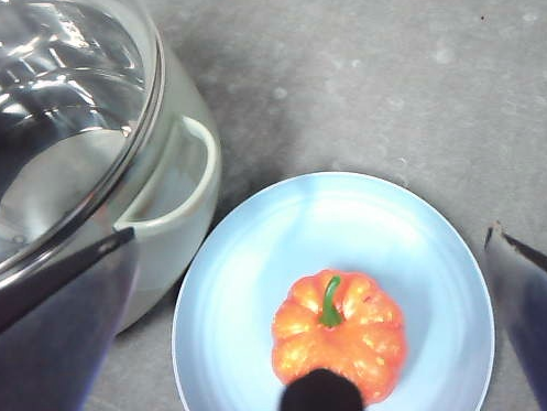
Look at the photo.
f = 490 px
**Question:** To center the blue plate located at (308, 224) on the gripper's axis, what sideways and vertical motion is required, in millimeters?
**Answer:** Move 3 millimeters to the left and 114 millimeters down.

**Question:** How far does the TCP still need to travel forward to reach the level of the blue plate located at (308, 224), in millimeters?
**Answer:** 204 millimeters from the fingertips.

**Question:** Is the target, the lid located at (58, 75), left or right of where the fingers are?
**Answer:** Left, that's it.

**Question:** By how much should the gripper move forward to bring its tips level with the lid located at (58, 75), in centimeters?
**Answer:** The lid located at (58, 75) is 25.4 centimeters ahead.

